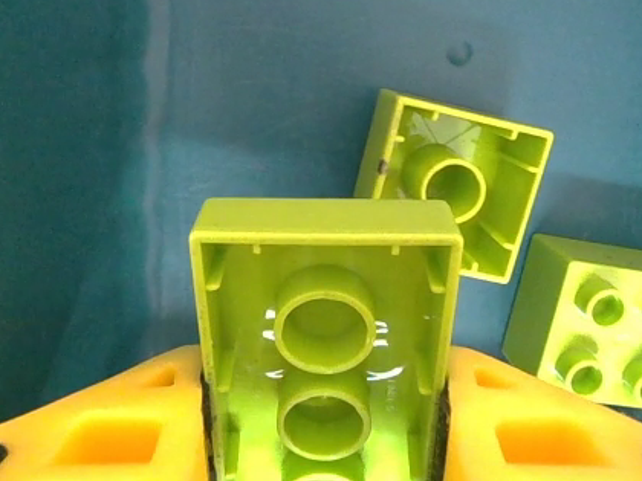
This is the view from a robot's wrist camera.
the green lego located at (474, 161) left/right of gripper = right
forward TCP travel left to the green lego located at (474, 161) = 4 cm
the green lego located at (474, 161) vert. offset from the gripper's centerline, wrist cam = up by 2 cm
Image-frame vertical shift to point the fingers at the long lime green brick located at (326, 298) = up
